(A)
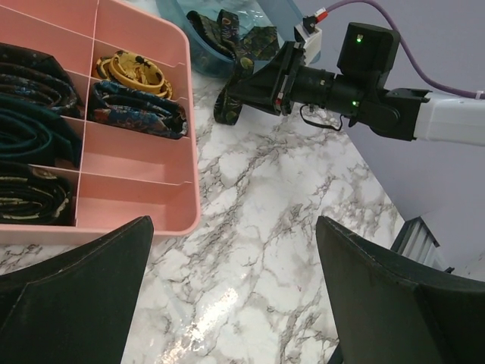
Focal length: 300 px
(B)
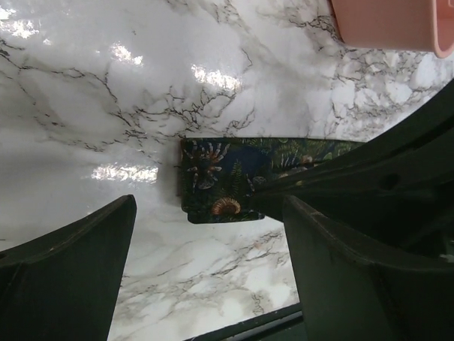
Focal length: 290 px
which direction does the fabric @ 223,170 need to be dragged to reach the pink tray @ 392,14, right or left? right
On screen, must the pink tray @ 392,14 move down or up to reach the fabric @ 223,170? down
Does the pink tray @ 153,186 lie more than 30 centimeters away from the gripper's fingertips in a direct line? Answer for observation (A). nope
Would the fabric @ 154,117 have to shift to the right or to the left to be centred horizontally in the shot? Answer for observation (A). right
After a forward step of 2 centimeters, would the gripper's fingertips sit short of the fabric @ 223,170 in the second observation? yep
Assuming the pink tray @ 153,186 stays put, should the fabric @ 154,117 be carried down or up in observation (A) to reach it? down
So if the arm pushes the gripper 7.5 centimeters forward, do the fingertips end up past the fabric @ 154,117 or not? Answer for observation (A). nope
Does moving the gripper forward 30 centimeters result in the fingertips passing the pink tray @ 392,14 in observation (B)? yep
